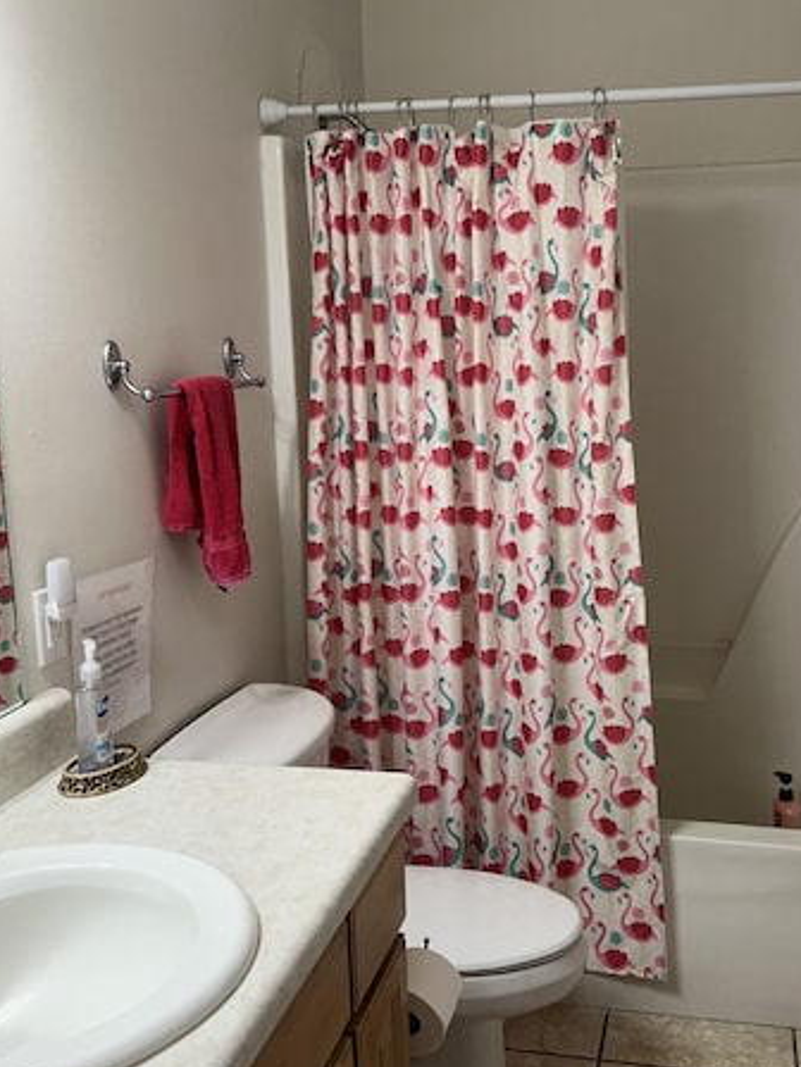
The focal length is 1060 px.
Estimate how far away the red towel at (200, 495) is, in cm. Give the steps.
Endpoints: (198, 376), (220, 589)
True span ≈ 35.7 cm
Span in pixels = √((220 − 198)² + (589 − 376)²) = 214 px
Depth = focal length × true span ÷ span in pixels = 1060 × 35.7 ÷ 214 = 176.8 cm
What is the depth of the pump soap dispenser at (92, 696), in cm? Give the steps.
Endpoints: (90, 637), (96, 769)
True span ≈ 18.1 cm
Span in pixels = √((96 − 90)² + (769 − 637)²) = 132 px
Depth = focal length × true span ÷ span in pixels = 1060 × 18.1 ÷ 132 = 145.3 cm
